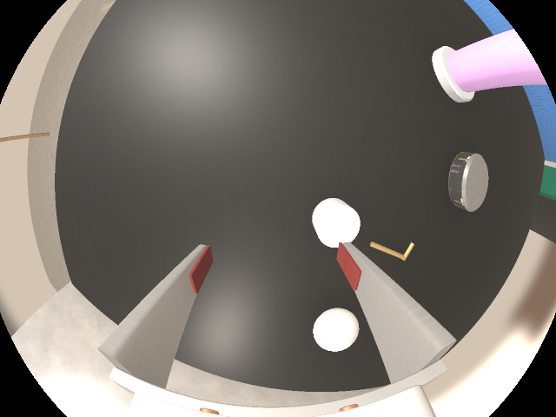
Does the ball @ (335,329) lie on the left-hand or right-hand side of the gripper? Right.
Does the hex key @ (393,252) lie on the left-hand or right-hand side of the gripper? Right.
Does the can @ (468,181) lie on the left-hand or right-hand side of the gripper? Right.
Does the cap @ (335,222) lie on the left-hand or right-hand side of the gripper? Right.
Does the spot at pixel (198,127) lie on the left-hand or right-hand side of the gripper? Left.
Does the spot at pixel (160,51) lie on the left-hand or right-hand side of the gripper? Left.
